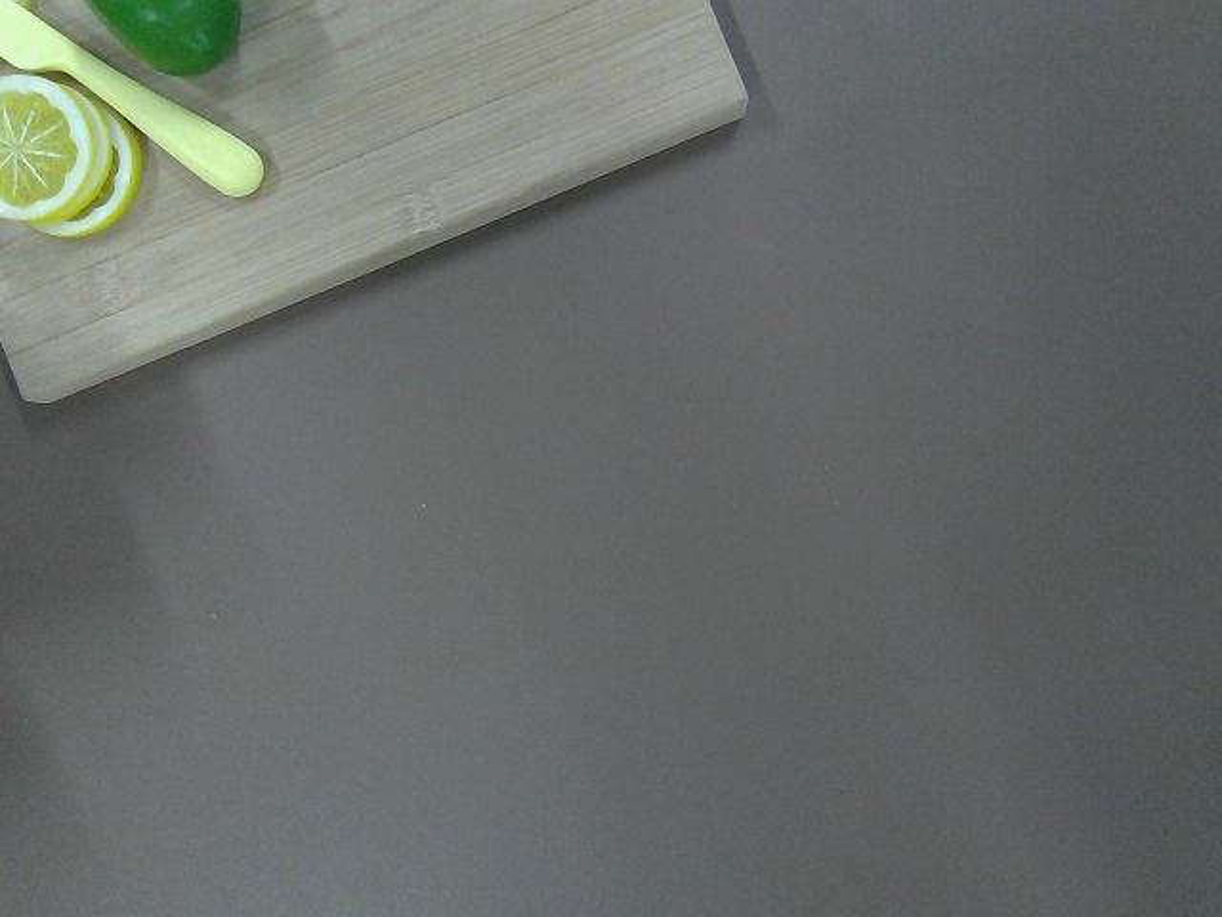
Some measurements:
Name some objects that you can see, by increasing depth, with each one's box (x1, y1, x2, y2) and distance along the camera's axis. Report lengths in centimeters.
lemon slice: [0, 75, 109, 222], 35.5 cm
lemon slice: [61, 84, 115, 214], 35.8 cm
yellow knife: [0, 0, 263, 197], 36.1 cm
lemon slice: [31, 109, 143, 239], 36.3 cm
wooden cutting board: [0, 0, 747, 401], 36.9 cm

